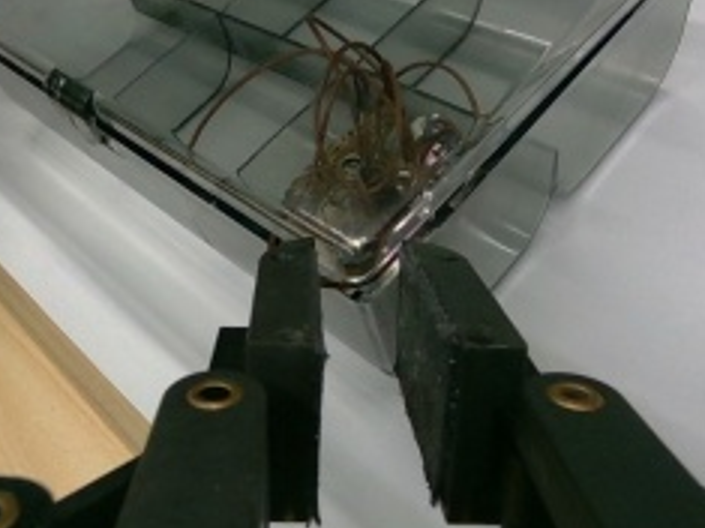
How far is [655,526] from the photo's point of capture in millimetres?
54

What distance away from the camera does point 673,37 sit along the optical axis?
0.562ft

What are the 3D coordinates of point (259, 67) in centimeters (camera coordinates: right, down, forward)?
(-3.1, -6.5, 21.2)

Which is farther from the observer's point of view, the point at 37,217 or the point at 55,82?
the point at 37,217

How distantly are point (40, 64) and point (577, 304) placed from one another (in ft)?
0.505

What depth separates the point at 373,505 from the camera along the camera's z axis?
0.139m

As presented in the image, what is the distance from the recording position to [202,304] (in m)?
0.176

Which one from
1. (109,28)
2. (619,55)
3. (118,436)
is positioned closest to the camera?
(619,55)

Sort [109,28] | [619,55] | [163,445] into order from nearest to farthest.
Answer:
1. [163,445]
2. [619,55]
3. [109,28]

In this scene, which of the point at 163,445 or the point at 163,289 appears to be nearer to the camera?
the point at 163,445

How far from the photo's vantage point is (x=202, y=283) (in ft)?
0.592

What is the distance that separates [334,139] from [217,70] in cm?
6.9

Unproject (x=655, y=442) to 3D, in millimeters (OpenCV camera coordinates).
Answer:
(29, 17, 64)

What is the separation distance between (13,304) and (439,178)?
163mm

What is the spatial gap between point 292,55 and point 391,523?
132 mm

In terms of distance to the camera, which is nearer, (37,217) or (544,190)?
(544,190)

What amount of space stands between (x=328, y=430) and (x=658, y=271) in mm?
85

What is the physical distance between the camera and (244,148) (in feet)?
0.666

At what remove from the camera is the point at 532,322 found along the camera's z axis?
155 mm

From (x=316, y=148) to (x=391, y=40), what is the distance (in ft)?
0.128

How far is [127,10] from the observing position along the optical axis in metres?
0.244

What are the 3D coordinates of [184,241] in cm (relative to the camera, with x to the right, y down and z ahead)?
(-5.0, -0.7, 19.0)

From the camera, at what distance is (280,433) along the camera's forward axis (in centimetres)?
7.3
